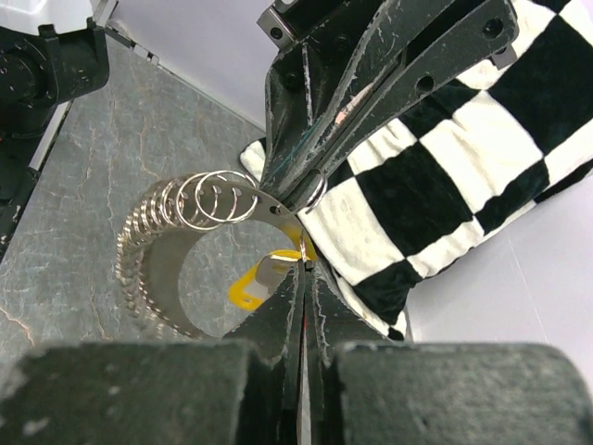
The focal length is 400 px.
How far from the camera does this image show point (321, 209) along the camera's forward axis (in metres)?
0.681

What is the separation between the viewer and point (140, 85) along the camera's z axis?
0.596 meters

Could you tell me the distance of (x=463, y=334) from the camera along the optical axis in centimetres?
76.8

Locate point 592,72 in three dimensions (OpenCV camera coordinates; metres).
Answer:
(0.443, -0.224, 0.580)

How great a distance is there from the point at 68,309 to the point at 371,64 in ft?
1.242

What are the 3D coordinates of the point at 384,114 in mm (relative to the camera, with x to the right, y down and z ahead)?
(36, -44, 160)

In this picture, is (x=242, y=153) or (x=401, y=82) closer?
(x=401, y=82)

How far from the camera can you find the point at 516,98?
594 mm

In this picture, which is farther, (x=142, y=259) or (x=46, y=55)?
(x=46, y=55)

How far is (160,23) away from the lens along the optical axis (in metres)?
0.670

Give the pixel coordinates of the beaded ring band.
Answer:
[150, 250]

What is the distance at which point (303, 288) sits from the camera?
0.369 ft

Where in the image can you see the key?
(252, 286)

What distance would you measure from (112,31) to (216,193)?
1.981 feet

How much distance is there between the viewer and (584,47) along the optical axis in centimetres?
57.2

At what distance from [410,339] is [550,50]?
56.9 cm

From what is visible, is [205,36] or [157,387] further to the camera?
[205,36]

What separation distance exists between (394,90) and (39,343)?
1.240ft

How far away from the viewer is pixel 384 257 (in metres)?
0.660
